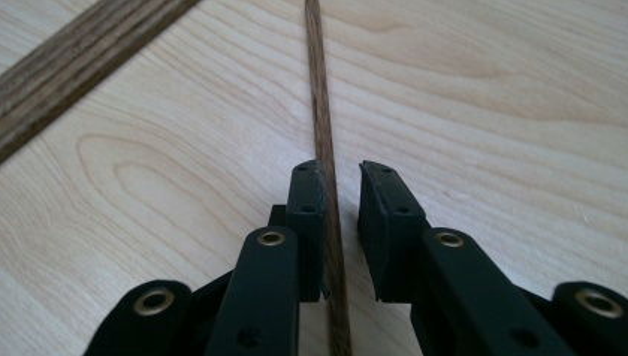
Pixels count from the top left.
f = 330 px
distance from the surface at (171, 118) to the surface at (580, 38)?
Just about 0.190 metres.
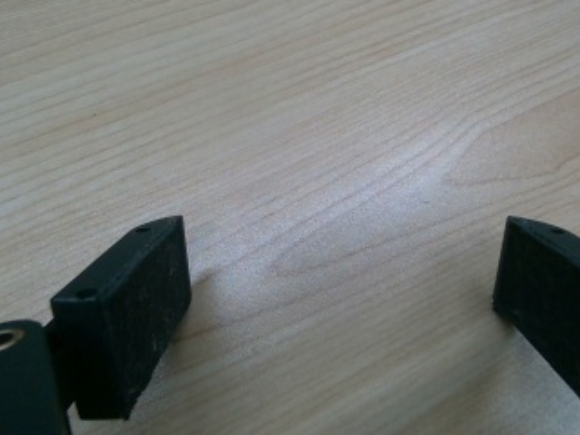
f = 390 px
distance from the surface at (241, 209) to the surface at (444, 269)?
Just about 0.059 metres.
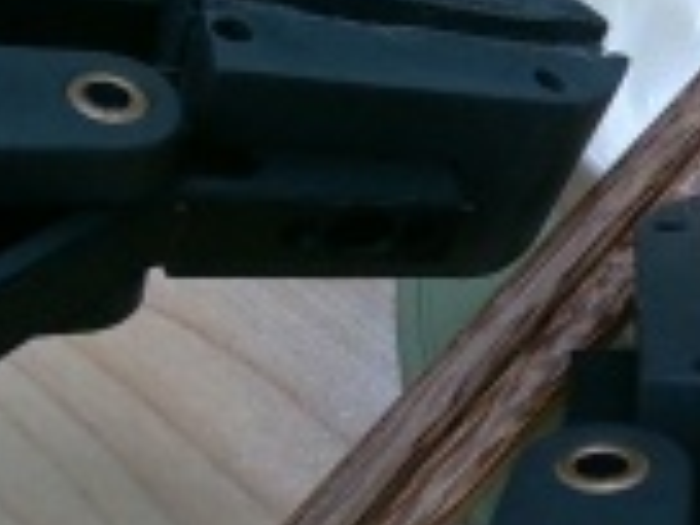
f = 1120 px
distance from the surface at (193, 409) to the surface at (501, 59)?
Just about 0.106 metres.
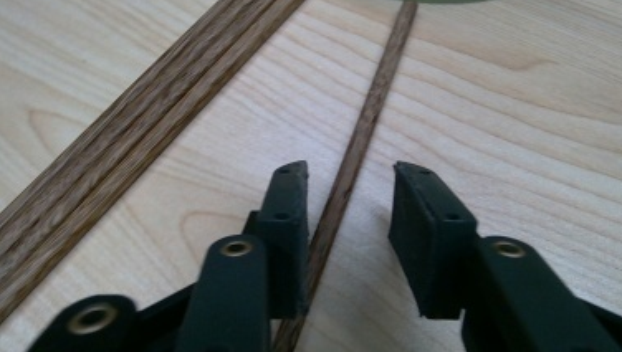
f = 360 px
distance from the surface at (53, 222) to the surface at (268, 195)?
Just about 0.077 metres.
